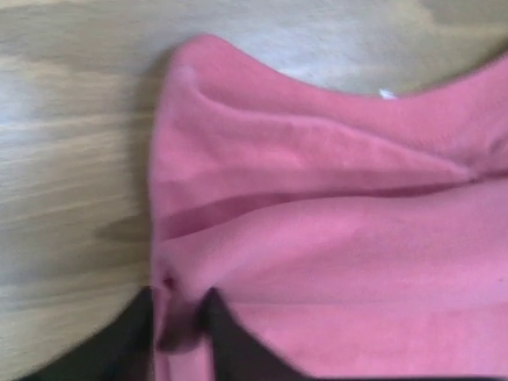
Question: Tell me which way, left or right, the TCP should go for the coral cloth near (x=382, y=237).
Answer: right

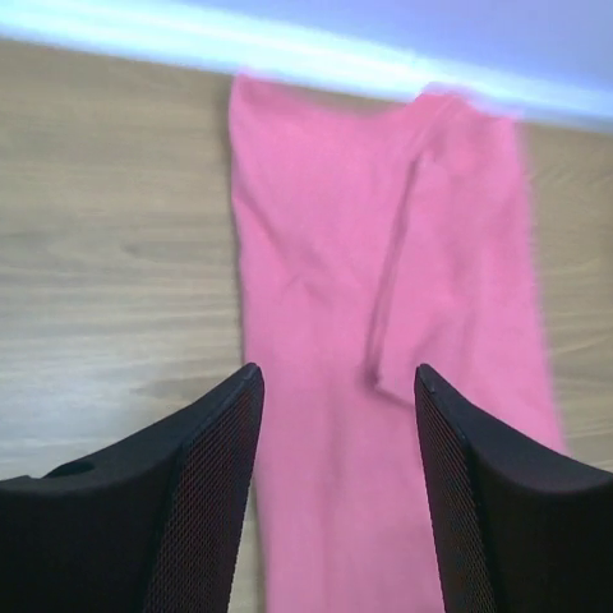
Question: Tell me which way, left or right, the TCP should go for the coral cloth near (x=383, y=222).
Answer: right

